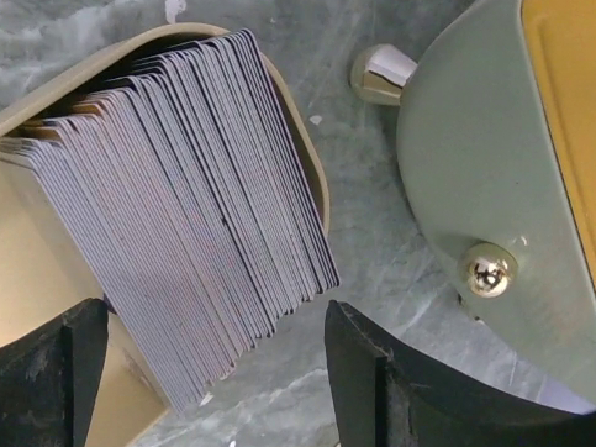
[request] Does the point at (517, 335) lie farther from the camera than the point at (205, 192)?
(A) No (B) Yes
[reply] (B) Yes
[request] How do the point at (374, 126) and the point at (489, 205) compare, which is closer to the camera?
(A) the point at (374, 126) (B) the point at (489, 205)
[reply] (B) the point at (489, 205)
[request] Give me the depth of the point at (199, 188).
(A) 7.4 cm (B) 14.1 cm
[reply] (B) 14.1 cm
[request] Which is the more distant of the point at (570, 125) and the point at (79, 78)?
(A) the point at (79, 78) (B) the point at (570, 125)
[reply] (B) the point at (570, 125)
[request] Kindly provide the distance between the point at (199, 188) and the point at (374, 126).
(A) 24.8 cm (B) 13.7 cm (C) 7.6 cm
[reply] (B) 13.7 cm
